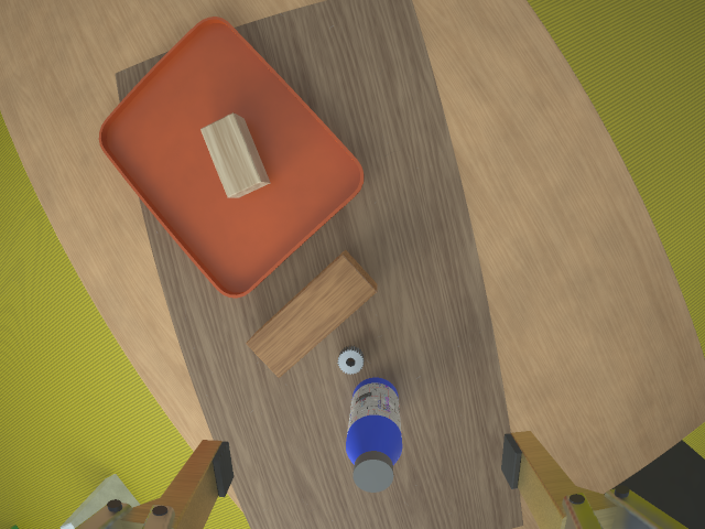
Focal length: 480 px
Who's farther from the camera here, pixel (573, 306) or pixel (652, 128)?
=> pixel (652, 128)
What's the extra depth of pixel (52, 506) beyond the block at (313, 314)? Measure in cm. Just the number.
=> 113.1
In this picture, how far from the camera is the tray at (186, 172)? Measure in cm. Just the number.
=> 45.2
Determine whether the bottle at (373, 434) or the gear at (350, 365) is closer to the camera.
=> bottle
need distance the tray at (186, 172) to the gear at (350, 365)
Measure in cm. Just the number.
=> 25.0
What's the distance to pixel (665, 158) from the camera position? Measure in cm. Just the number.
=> 124.7
